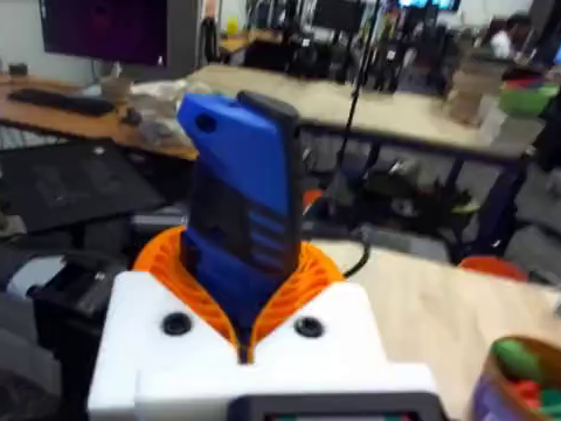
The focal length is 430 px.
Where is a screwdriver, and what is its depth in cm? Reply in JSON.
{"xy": [240, 234], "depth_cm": 15.5}
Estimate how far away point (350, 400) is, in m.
0.103
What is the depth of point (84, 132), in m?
1.436
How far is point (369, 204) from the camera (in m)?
2.330
